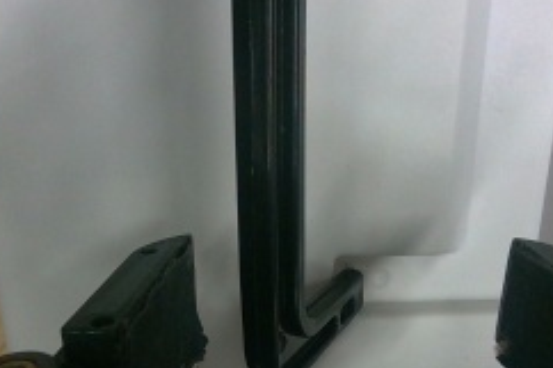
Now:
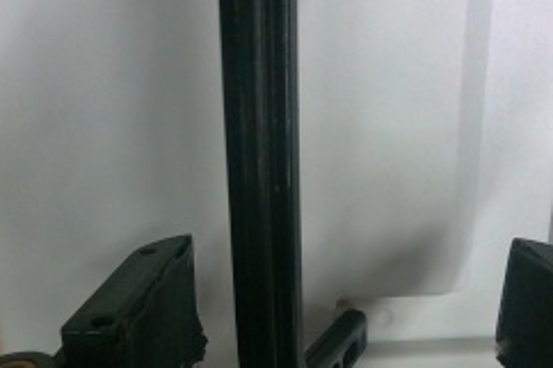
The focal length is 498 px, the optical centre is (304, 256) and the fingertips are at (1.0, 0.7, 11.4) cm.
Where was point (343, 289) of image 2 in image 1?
[342, 250]
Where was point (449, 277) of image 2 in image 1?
[444, 241]
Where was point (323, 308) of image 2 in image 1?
[322, 265]
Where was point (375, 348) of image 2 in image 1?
[371, 307]
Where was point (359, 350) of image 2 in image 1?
[356, 308]
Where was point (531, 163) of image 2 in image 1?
[526, 147]
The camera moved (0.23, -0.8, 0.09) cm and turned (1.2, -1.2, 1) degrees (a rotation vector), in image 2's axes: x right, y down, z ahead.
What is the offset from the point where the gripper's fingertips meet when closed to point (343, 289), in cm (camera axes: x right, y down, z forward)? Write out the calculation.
Same point in image 1: (342, 250)
Lens distortion: small
Corrected for the turn = (342, 250) rotated by (-1.2, 1.2, -1) degrees = (352, 260)
Parallax in y = 260 - 289 = -29 px
Pixels from centre = 260 - 256 = 4 px
Depth = (focal length * move down - pixels from centre * move ahead) / parallax = (498 * (-0.8) - 4 * 0.09) / (-29) = (-398.4 - 0.36) / (-29) = -398.76 / (-29) = 13.8 cm
Right of the camera = (x - centre x) * depth / focal length = (343 - 304) * 13.8 / 498 = 1.1 cm
Down from the camera = (y - centre y) * depth / focal length = (289 - 256) * 13.8 / 498 = 0.9 cm
From the fingertips = (right, down, depth) - fingertips = (1.1, 0.9, 13.8) - (1.0, 0.7, 11.4) = (0.1, 0.2, 2.4) cm
Is that point where the fingertips would close? no
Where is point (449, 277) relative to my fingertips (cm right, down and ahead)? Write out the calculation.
Same point in image 1: (444, 241)
Lens distortion: small
Corrected for the turn = (444, 241) rotated by (-1.2, 1.2, -1) degrees = (455, 249)
Parallax in y = 249 - 277 = -28 px
Pixels from centre = 249 - 256 = -7 px
Depth = (focal length * move down - pixels from centre * move ahead) / parallax = (498 * (-0.8) - (-7) * 0.09) / (-28) = (-398.4 - (-0.63)) / (-28) = -397.77 / (-28) = 14.2 cm
Right of the camera = (x - centre x) * depth / focal length = (449 - 304) * 14.2 / 498 = 4.1 cm
Down from the camera = (y - centre y) * depth / focal length = (277 - 256) * 14.2 / 498 = 0.6 cm
From the fingertips = (right, down, depth) - fingertips = (4.1, 0.6, 14.2) - (1.0, 0.7, 11.4) = (3.1, -0.1, 2.8) cm
Is that point where the fingertips would close? no
